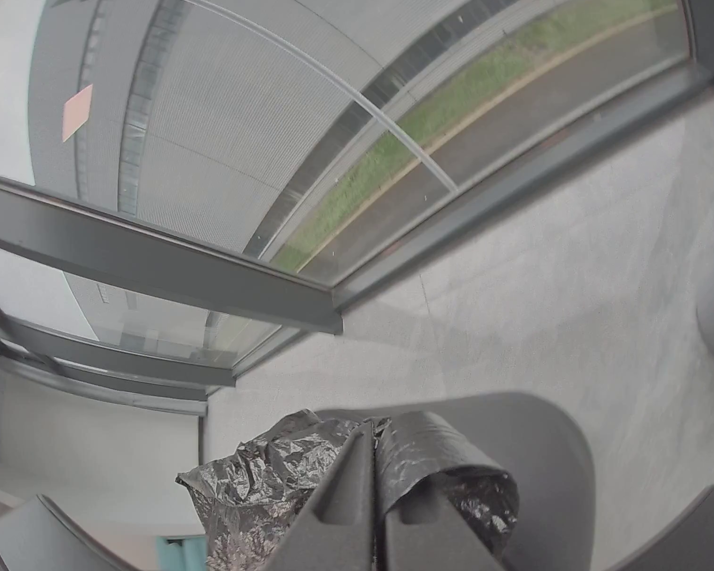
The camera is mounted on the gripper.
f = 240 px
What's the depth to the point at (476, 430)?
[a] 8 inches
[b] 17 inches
[b] 17 inches

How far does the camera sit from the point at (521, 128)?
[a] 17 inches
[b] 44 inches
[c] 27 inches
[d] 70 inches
[a] 17 inches

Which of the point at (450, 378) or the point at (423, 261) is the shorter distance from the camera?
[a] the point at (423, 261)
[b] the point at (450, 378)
[b] the point at (450, 378)

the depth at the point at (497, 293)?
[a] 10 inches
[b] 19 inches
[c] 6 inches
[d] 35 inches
[b] 19 inches

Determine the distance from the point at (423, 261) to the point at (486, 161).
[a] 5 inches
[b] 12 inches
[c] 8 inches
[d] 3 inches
[b] 12 inches

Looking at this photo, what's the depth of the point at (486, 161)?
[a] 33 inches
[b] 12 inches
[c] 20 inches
[c] 20 inches

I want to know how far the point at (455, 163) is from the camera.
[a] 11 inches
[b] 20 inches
[b] 20 inches

